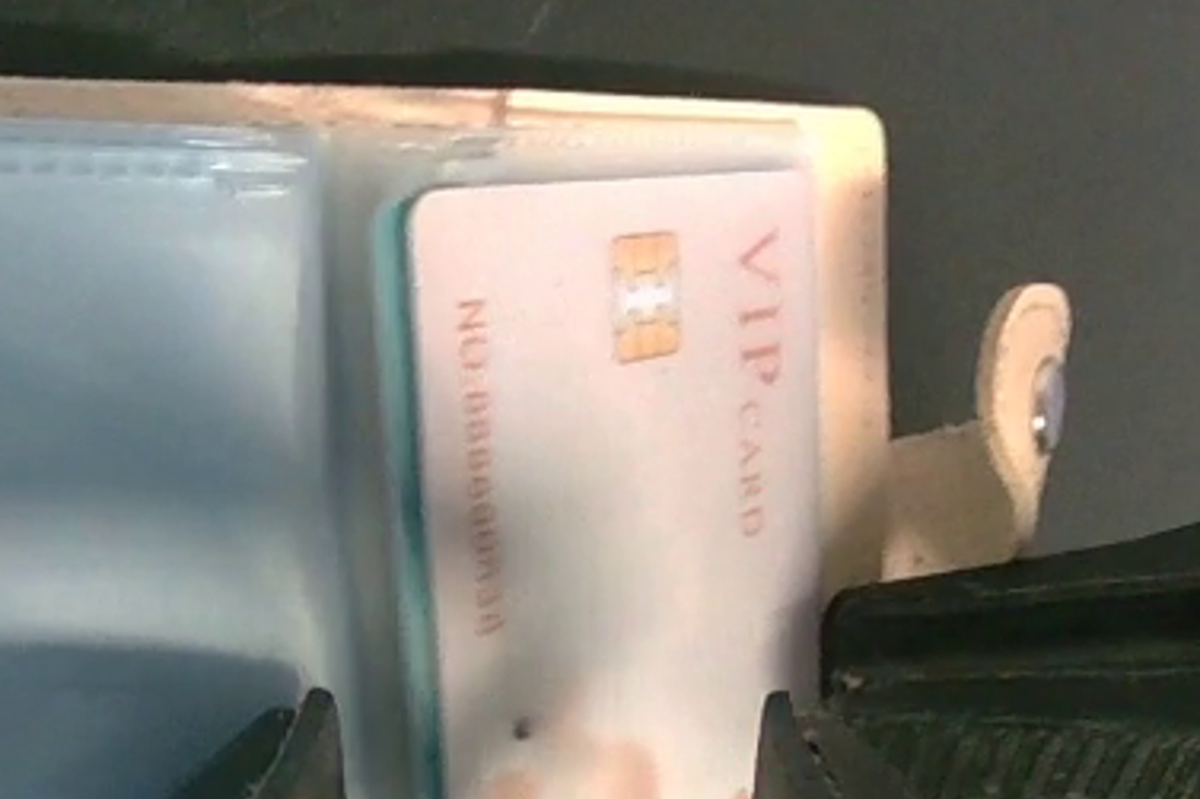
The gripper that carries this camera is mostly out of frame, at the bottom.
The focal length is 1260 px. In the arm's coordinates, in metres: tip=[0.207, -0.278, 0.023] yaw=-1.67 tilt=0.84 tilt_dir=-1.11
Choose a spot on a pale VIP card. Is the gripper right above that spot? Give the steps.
Pale VIP card: pixel (619, 479)
Going straight down, the gripper lands at: (477, 746)
Offset right in the picture ~ 0.016 m
Offset up in the picture ~ 0.021 m
Picture right, in the arm's axes = (cos(yaw), sin(yaw)) = (cos(-1.67), sin(-1.67)) = (-0.099, -0.995)
Picture up, in the arm's axes = (-sin(yaw), cos(yaw)) = (0.995, -0.099)
Move = offset right * picture right + offset up * picture up = 0.016 * (-0.099, -0.995) + 0.021 * (0.995, -0.099) = (0.019, -0.018) m
Goal = tip + move = (0.207, -0.278) + (0.019, -0.018) = (0.226, -0.296) m
Length of the move = sqrt(0.019**2 + (-0.018)**2) = 0.026 m
Lined up (within 0.02 m)? 0.026 >= 0.02, so no
